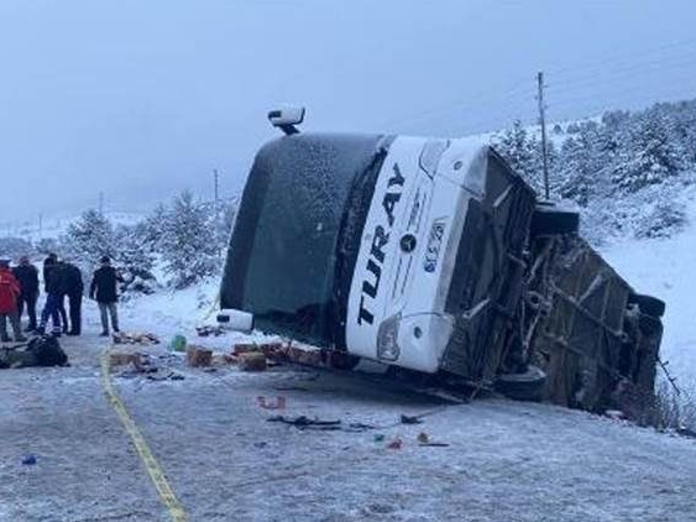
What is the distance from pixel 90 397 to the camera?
10577 millimetres

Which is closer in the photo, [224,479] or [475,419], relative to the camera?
[224,479]

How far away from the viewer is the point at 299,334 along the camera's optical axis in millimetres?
9867

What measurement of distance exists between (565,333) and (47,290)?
442 inches

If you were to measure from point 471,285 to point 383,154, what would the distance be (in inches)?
60.2

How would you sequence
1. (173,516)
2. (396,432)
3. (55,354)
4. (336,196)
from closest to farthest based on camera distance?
(173,516) → (396,432) → (336,196) → (55,354)

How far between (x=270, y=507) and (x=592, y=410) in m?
6.95

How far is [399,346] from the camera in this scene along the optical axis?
9158 millimetres

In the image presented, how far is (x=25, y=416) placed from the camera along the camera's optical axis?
9472 millimetres

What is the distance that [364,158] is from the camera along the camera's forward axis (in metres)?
9.87

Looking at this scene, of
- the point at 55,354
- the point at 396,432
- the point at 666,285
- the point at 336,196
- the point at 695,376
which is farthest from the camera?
the point at 666,285

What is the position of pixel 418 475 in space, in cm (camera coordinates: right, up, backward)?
(46, -140, -666)

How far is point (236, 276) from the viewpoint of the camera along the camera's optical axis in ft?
34.1

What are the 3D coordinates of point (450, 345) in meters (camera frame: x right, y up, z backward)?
(0.92, -0.76, -9.20)

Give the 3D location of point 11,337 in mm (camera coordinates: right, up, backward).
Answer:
(-6391, -1445, -19560)

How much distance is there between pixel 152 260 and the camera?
143 feet

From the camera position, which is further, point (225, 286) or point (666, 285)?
point (666, 285)

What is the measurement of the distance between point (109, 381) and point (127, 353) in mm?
2671

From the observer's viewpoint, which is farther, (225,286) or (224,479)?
(225,286)

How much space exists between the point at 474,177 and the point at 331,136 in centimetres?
170

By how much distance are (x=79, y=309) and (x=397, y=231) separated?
37.9 feet

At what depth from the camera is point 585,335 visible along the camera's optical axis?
11.7 metres

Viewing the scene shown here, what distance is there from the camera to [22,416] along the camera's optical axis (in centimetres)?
948
